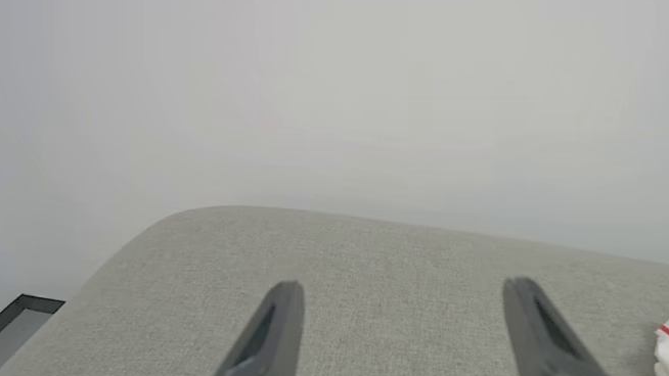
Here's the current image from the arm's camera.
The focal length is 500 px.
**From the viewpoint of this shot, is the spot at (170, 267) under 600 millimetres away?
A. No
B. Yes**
B. Yes

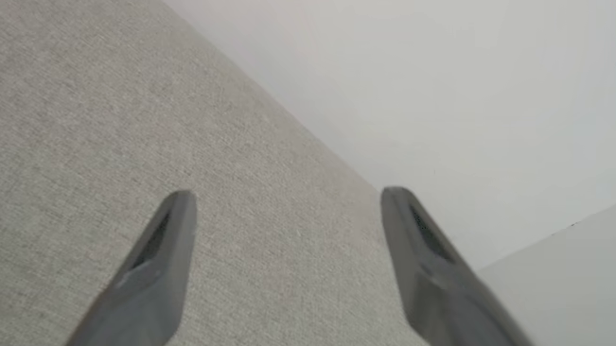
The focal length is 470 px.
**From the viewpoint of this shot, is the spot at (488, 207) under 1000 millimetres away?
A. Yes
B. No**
A. Yes

